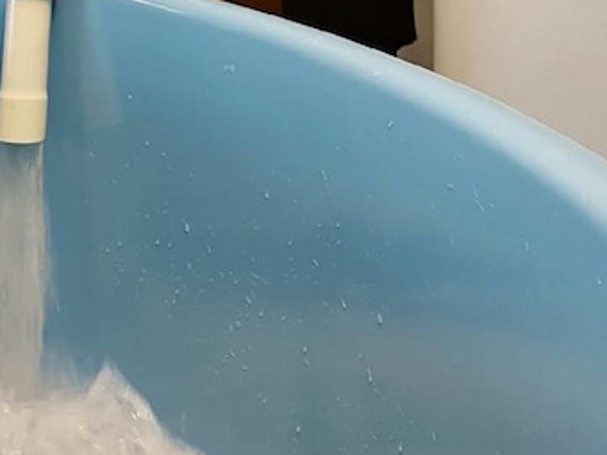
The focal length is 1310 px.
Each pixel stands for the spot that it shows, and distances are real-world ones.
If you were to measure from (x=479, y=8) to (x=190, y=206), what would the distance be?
0.70 meters

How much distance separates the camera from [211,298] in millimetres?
918

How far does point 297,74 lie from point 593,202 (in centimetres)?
29

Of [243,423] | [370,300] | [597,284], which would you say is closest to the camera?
[597,284]

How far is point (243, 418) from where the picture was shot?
2.99 ft

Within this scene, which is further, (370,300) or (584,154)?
(370,300)

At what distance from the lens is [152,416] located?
1.00 m

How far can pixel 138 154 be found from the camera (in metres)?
0.96

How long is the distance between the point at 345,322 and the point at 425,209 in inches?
4.7

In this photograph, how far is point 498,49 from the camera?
1.50 meters

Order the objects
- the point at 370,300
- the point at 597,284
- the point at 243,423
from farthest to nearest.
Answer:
the point at 243,423 → the point at 370,300 → the point at 597,284

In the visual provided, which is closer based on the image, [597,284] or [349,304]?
[597,284]

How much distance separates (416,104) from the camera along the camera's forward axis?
70 cm

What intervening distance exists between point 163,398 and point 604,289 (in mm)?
514

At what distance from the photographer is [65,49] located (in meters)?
1.01

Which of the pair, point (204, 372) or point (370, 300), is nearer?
point (370, 300)

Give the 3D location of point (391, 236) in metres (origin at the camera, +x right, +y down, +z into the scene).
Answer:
(0.05, 0.00, 0.72)

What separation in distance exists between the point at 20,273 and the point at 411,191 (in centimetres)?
49

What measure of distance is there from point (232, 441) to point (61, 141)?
28cm

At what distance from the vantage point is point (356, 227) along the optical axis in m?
0.76

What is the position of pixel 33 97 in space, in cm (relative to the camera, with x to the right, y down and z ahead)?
(-21, -10, 103)

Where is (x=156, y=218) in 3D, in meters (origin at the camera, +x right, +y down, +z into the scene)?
(-0.11, -0.01, 0.96)

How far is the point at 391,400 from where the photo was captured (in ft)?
2.42
